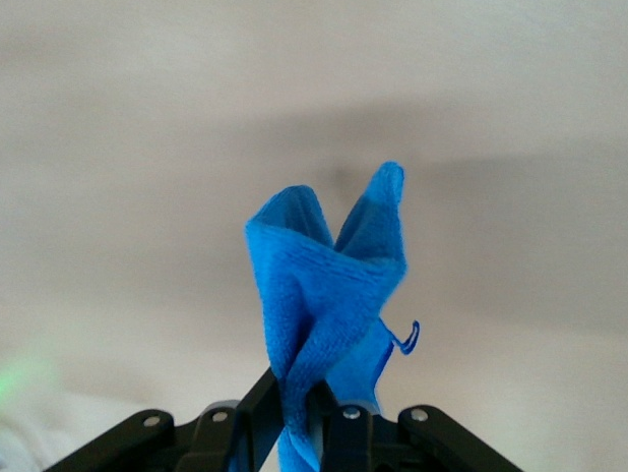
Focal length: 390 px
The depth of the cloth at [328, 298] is 13.4 centimeters.
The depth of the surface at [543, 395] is 37.7 centimeters.
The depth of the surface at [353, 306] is 13.3 centimeters.
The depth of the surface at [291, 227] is 14.1 centimeters.
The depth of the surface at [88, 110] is 41.6 centimeters.
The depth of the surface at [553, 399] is 37.5 centimeters.
